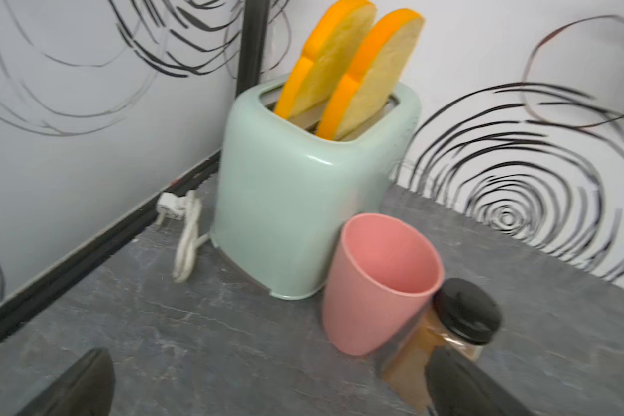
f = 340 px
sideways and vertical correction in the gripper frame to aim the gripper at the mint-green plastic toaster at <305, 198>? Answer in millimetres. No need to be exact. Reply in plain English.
Aligning the claw with the mint-green plastic toaster at <305, 198> in the end effector's frame takes 27 millimetres to the right and 33 millimetres down.
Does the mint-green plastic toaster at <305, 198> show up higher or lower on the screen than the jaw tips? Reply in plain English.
In the photo, the mint-green plastic toaster at <305, 198> appears higher than the jaw tips.
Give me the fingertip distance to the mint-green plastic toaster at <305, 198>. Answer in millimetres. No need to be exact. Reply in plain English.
The mint-green plastic toaster at <305, 198> lies roughly 164 millimetres from the fingertips.
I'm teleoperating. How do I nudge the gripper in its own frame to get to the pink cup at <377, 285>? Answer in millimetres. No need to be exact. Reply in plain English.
In the gripper's own frame, the offset from the fingertips to the pink cup at <377, 285> is 75 millimetres to the right, 72 millimetres down and 114 millimetres forward.
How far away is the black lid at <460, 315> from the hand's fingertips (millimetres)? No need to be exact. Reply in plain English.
The straight-line distance between the gripper tips and the black lid at <460, 315> is 183 millimetres.
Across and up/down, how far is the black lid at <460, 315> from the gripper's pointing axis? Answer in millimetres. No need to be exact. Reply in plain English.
The sideways and vertical offset from the gripper's axis to the black lid at <460, 315> is 128 millimetres to the right and 85 millimetres down.
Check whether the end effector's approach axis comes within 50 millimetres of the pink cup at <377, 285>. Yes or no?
no
